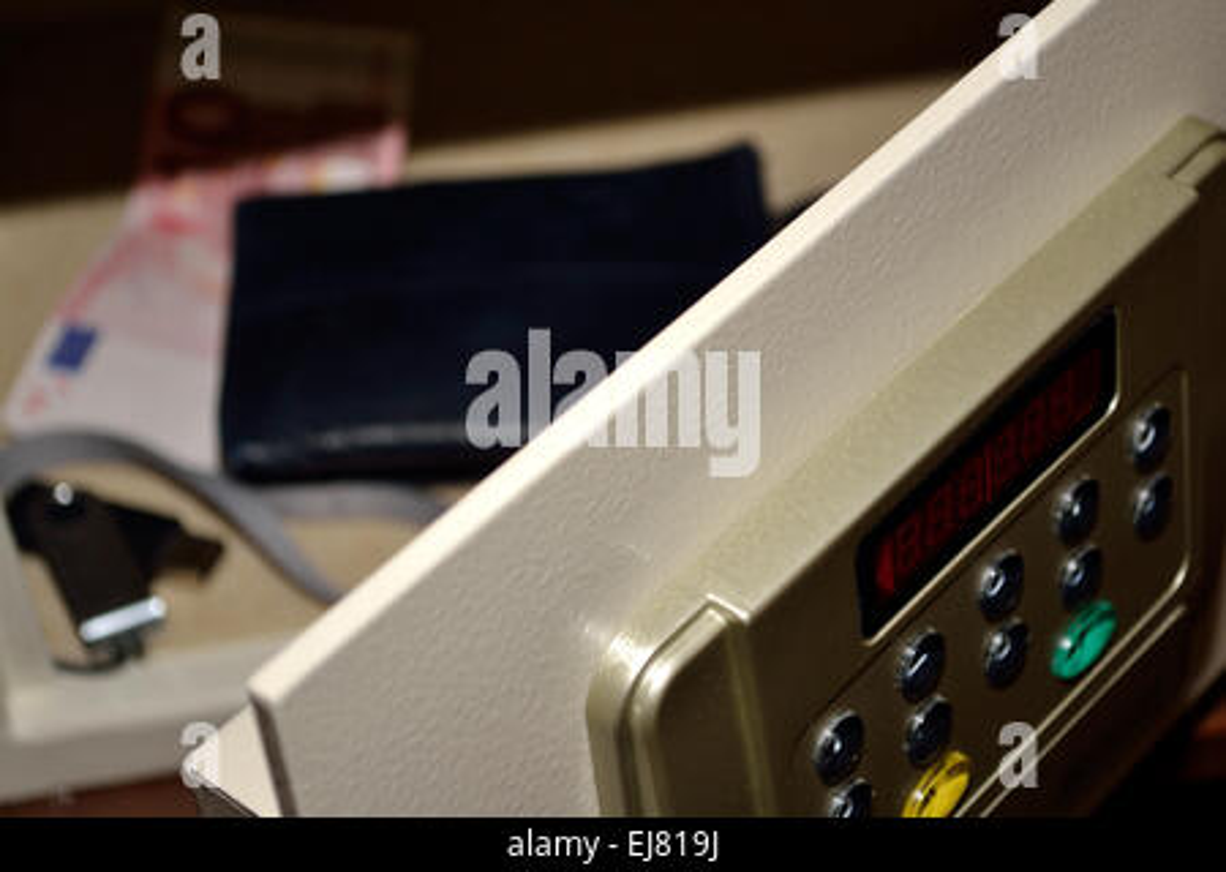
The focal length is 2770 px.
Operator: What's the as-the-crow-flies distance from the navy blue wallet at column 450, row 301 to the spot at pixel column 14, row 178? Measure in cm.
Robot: Approximately 12.4 centimeters.
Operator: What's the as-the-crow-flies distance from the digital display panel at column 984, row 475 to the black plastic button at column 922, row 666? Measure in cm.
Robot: Approximately 2.9 centimeters.
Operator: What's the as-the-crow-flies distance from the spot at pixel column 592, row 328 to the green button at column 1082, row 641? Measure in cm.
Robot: Approximately 16.1 centimeters.
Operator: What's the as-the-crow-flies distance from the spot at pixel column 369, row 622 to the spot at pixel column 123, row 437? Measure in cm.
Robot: Approximately 25.8 centimeters.
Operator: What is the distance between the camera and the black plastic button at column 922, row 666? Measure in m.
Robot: Approximately 0.397 meters.
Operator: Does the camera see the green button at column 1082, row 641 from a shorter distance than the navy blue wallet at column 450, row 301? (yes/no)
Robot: Yes.
